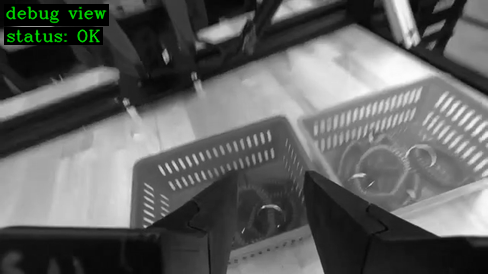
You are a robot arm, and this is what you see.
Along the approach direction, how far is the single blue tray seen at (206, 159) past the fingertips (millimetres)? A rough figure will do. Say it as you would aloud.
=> one hundred twenty-nine millimetres
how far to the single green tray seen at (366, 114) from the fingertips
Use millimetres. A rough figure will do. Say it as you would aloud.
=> one hundred eighty-two millimetres
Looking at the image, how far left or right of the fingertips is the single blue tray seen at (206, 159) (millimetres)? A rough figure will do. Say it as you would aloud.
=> left by fifty-one millimetres
